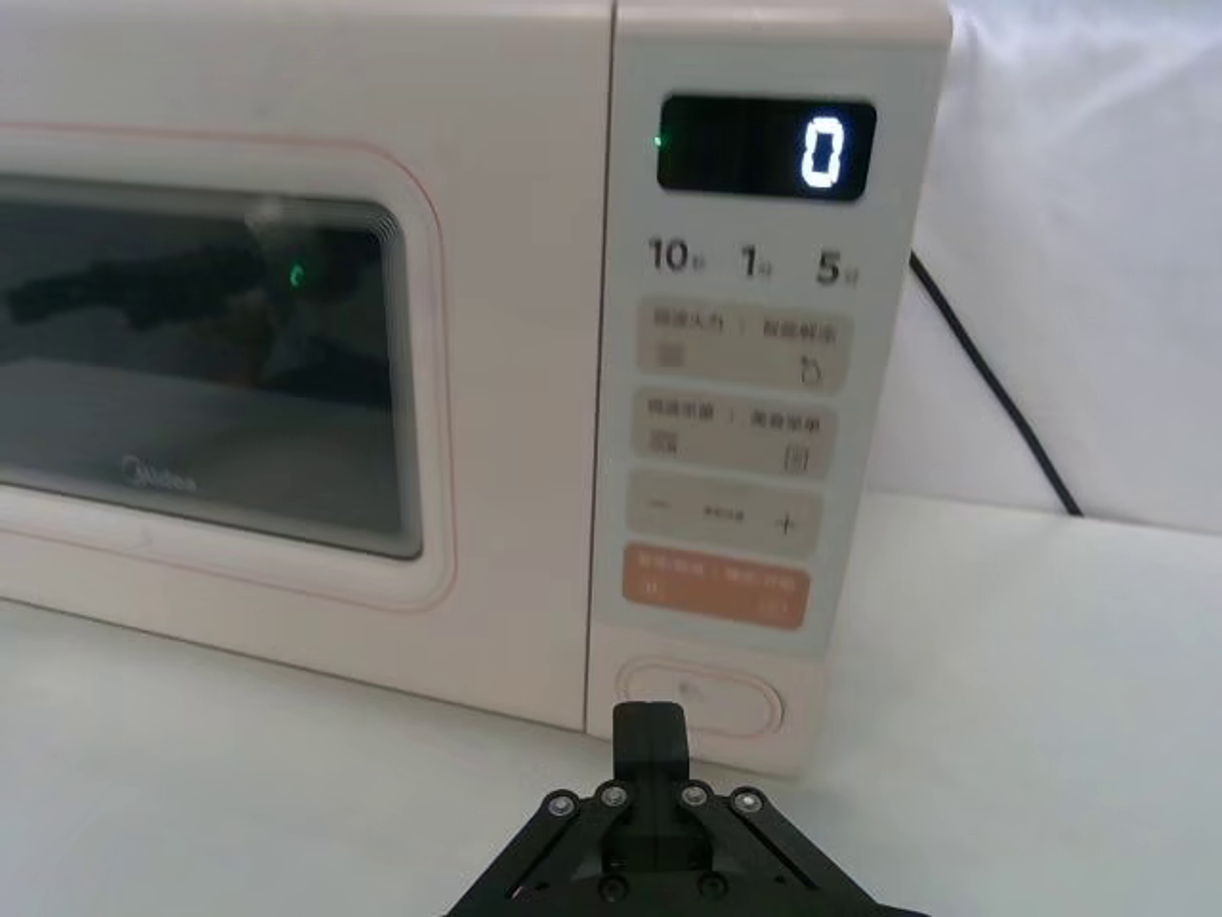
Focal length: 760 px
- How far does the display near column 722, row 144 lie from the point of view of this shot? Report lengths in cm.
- 18.7 cm
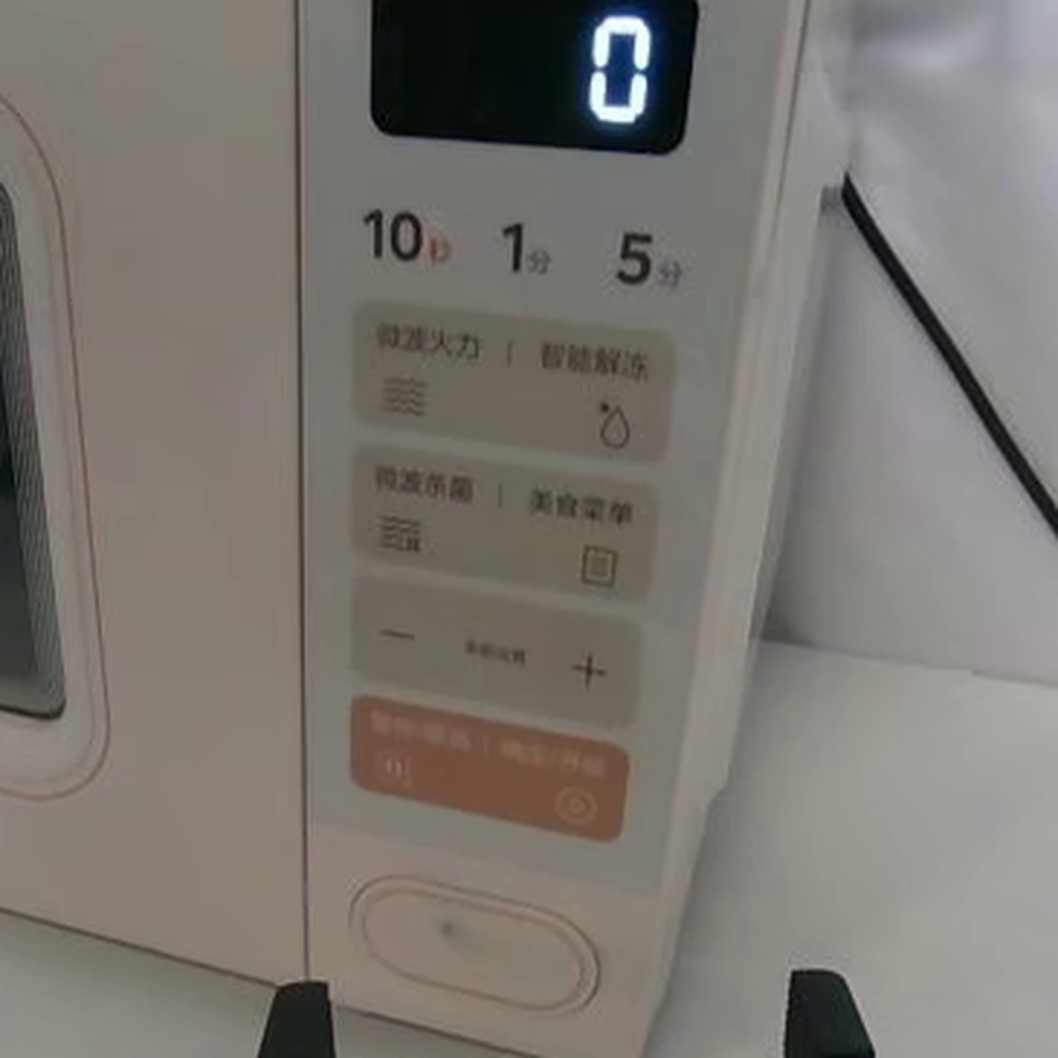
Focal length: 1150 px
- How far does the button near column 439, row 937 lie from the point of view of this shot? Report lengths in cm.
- 25.3 cm
